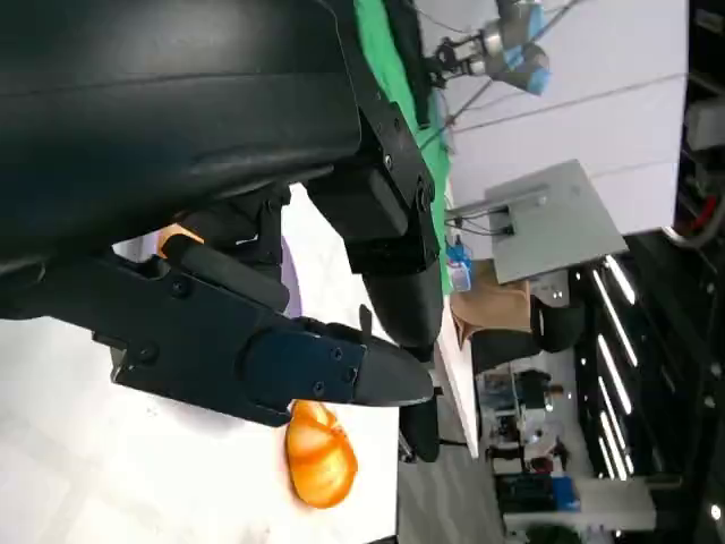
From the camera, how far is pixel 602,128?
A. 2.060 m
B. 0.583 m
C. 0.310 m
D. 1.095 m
A
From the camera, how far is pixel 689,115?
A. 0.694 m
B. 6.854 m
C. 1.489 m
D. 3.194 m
D
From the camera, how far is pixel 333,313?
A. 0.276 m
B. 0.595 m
B
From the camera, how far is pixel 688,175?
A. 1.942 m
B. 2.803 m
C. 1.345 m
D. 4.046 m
D
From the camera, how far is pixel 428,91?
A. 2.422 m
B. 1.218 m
B
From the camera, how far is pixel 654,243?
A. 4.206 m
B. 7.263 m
A
